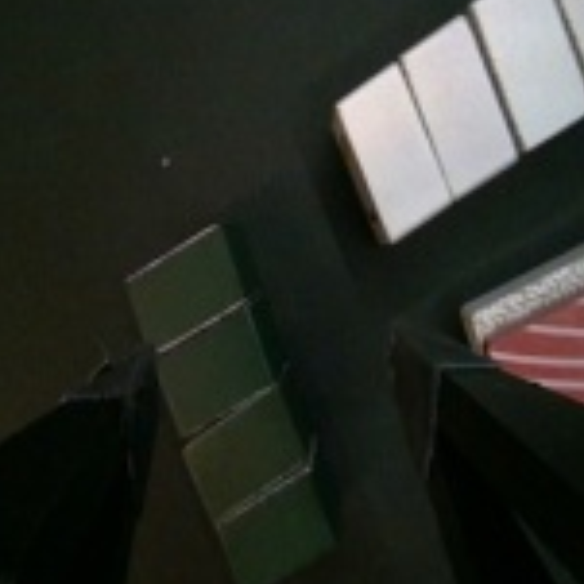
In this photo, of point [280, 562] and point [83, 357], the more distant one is point [83, 357].
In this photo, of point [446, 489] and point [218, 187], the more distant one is point [218, 187].
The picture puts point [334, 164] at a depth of 9 inches.
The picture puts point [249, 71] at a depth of 9 inches.
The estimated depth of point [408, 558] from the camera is 9 inches.
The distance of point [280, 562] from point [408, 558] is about 2 inches.
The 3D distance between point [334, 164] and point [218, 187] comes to 2 inches.
